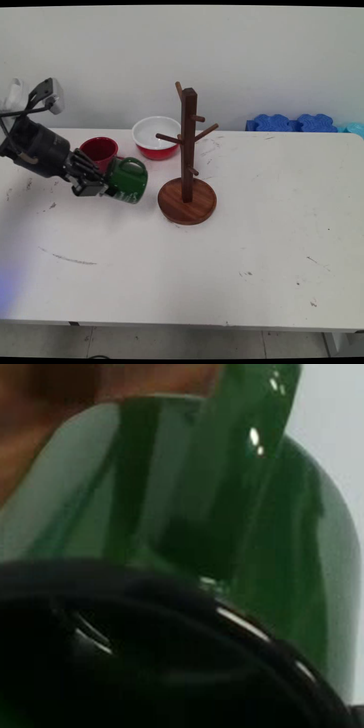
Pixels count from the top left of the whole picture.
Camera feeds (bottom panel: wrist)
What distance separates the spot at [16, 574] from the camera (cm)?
16.4 centimeters

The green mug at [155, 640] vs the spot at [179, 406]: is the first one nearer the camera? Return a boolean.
false

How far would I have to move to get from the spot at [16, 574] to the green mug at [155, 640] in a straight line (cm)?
8.0 centimeters

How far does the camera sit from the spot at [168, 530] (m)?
0.173 meters

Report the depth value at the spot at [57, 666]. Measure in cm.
23.7 centimeters

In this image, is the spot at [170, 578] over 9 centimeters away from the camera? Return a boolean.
true

